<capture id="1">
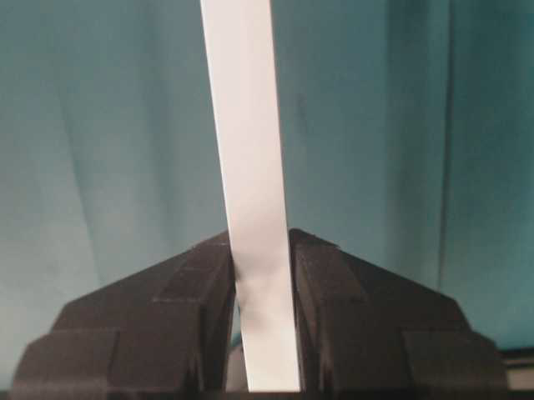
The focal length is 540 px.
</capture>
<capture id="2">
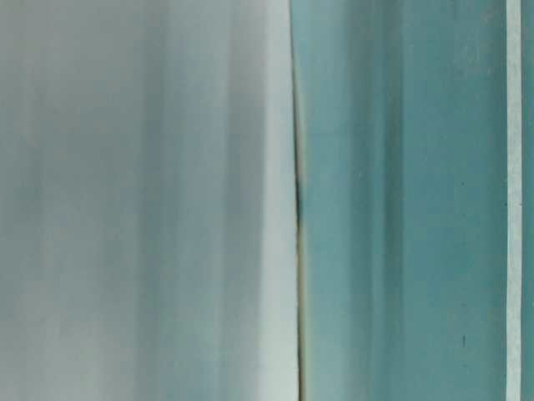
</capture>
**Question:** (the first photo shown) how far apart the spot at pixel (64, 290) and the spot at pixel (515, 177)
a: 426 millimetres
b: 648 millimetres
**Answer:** a

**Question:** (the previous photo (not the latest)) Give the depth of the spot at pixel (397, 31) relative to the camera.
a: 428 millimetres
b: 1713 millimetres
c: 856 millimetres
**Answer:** a

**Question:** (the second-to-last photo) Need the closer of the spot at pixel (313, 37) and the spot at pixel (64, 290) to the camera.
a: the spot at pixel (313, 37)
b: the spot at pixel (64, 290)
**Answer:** a

